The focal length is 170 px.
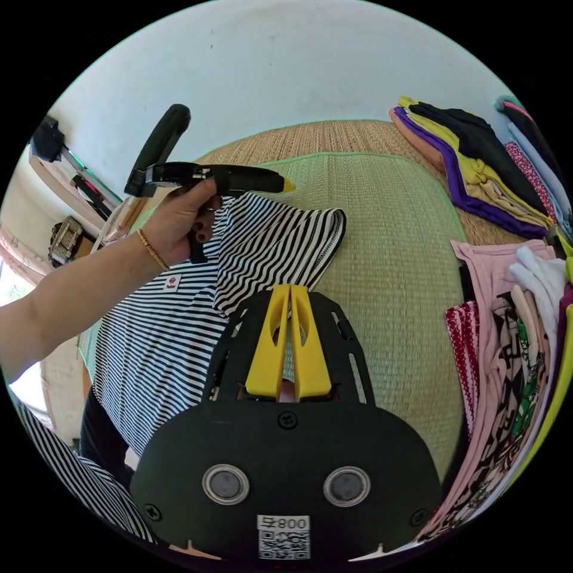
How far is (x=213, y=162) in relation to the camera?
1.449 ft

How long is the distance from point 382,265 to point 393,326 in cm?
7.1

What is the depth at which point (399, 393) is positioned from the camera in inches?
4.89

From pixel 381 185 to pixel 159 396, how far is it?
0.498 meters

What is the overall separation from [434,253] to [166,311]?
0.416 m

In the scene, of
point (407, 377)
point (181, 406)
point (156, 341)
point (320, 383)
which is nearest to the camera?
point (320, 383)

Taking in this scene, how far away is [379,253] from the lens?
179 mm

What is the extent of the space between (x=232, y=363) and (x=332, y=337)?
4.9 cm

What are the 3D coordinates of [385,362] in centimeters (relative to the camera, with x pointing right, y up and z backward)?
(9.8, -7.0, -14.0)

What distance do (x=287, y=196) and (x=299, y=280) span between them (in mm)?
163

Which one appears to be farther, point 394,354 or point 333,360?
point 394,354

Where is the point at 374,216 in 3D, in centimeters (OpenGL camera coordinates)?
(12.0, 10.1, -19.7)

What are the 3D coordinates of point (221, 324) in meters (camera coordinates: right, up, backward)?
(-0.085, -0.044, -0.206)

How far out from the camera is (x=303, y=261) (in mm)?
199

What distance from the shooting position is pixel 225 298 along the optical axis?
0.672 feet

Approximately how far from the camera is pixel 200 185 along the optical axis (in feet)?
0.462

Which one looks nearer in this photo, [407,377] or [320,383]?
[320,383]

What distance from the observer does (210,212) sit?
0.173m

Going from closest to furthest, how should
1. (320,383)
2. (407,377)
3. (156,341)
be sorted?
(320,383) < (407,377) < (156,341)

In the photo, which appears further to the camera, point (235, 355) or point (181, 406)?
point (181, 406)

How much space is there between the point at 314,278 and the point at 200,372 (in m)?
0.189

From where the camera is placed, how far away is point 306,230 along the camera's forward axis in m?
0.207

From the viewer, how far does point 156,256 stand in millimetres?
148
